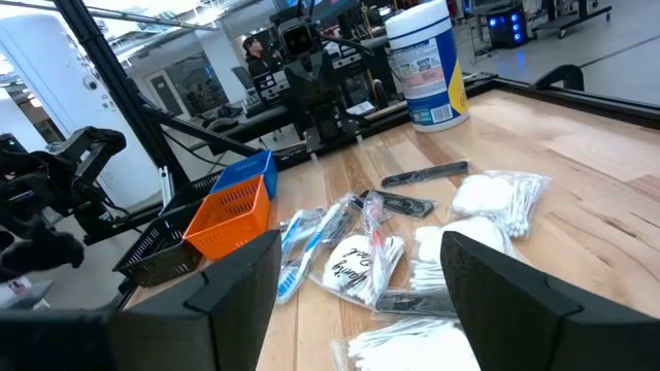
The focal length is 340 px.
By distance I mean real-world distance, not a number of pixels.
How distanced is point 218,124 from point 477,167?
928mm

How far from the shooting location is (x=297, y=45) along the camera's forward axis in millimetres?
536

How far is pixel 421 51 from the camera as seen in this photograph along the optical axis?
1.821ft

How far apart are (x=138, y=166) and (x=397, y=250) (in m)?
4.15

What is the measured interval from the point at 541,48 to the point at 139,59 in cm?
501.2

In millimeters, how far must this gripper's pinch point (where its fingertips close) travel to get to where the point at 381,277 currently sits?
219

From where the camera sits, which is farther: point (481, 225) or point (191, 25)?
point (191, 25)

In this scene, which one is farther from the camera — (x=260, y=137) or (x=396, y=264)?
(x=260, y=137)

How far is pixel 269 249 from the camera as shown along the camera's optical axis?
0.09 meters

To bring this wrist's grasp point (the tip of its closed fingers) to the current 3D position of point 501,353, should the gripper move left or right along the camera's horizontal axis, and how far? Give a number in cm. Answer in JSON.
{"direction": "right", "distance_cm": 2.8}

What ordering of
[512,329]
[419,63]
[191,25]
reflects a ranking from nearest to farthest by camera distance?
[512,329] < [419,63] < [191,25]

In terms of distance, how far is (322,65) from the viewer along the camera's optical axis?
51.3 cm

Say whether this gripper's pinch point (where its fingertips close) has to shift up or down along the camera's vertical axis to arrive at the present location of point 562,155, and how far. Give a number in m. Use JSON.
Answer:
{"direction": "up", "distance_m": 0.057}

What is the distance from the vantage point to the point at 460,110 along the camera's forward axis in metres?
0.60

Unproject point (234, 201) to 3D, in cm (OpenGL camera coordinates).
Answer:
(-17.2, -2.7, -60.3)

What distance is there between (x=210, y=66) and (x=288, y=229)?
4939 mm

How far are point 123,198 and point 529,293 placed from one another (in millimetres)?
4535

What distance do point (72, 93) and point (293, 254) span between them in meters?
4.15

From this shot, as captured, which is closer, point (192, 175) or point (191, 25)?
point (192, 175)

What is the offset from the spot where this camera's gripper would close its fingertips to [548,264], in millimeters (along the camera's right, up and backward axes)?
(169, -46, -164)

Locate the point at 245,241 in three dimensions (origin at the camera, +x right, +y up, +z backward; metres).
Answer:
(-0.121, -0.079, -0.481)

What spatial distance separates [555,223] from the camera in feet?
1.02

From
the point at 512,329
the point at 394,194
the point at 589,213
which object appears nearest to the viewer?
the point at 512,329

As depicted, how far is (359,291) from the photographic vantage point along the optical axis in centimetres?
31.2

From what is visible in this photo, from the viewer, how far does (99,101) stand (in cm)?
355.7

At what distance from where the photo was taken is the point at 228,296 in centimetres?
6.5

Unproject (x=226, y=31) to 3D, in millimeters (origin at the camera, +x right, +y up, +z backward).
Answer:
(-1431, 2148, -4602)
